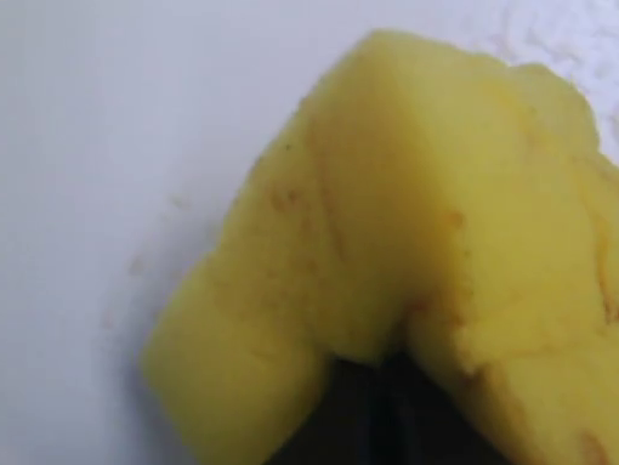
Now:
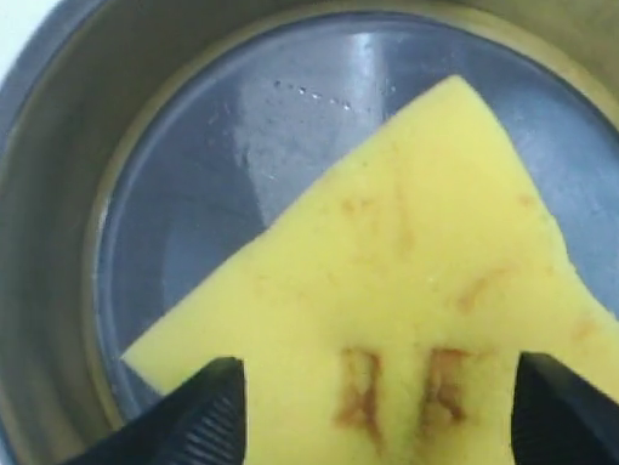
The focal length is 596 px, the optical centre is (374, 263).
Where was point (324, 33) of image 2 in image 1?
out of view
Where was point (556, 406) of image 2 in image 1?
on the gripper
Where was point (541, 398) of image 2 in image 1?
on the gripper
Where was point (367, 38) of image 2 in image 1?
out of view
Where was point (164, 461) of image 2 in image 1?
on the gripper
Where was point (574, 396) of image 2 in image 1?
on the gripper
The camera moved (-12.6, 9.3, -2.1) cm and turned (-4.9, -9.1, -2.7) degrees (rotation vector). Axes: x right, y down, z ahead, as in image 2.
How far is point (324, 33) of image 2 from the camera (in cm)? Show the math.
Same point in image 1: out of view, so can't triangulate
Depth ≈ 17.7 cm
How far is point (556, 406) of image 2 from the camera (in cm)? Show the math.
Same point in image 1: it moves with the camera, so can't triangulate
Depth ≈ 9.7 cm
